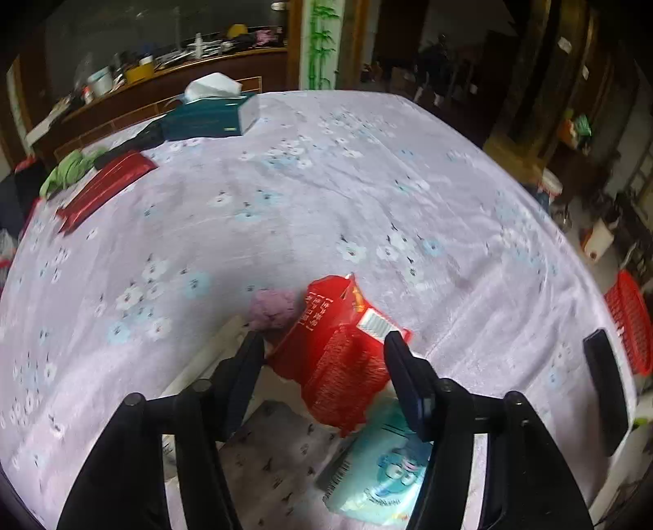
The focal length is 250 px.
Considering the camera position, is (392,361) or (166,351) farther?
(166,351)

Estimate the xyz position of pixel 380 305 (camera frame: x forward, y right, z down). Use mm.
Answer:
(180, 41, 25)

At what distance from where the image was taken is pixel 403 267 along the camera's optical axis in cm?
20.2

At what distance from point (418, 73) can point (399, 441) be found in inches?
136.63

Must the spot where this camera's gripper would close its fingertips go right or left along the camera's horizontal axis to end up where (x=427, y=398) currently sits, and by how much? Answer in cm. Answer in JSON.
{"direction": "right", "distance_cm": 3.3}

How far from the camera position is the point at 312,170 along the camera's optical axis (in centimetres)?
27.5

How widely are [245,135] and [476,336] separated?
383 mm

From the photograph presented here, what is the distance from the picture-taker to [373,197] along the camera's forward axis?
0.253 m

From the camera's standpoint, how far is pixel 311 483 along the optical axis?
0.352 ft

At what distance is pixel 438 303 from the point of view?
0.604 ft

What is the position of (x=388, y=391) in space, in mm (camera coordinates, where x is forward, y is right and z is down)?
(116, 33, 62)

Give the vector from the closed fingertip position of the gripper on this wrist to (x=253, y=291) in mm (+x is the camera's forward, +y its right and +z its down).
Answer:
(50, -53, -20)

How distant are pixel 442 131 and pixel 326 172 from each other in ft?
1.057

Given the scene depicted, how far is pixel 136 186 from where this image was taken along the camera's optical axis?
0.823 feet

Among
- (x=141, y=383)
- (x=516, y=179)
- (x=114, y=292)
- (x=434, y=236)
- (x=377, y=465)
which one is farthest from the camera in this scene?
(x=516, y=179)

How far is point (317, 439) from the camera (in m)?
0.125

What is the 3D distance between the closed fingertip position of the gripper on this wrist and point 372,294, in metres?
0.068

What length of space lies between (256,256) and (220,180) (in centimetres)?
12.4

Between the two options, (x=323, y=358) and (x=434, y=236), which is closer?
(x=323, y=358)

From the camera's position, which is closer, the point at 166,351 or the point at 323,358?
the point at 323,358

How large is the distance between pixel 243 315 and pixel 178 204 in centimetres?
15.9

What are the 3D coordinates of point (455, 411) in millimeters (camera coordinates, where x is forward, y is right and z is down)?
(61, 40, 43)

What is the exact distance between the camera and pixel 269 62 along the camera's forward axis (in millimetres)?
656

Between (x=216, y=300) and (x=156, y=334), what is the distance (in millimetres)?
56

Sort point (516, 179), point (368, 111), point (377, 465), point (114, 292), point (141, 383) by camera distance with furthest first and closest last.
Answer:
point (516, 179), point (368, 111), point (114, 292), point (141, 383), point (377, 465)

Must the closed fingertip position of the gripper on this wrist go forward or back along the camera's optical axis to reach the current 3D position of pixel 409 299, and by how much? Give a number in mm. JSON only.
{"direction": "forward", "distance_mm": 55}

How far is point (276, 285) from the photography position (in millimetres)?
185
